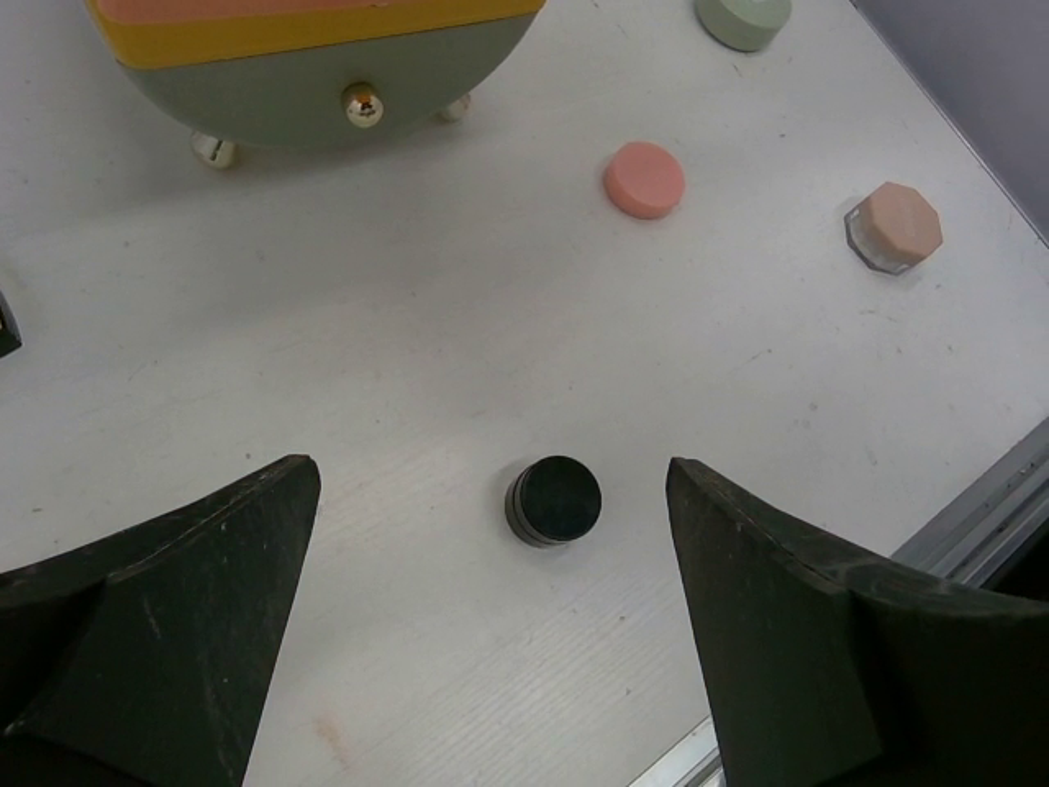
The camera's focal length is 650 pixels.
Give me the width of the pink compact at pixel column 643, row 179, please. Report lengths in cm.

5.6 centimeters.

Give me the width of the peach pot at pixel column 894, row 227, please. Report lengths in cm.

6.9 centimeters.

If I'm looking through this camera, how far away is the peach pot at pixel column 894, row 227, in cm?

47.9 centimeters.

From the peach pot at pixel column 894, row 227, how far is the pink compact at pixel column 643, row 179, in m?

0.200 meters.

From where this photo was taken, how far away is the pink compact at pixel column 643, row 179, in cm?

44.4 centimeters.

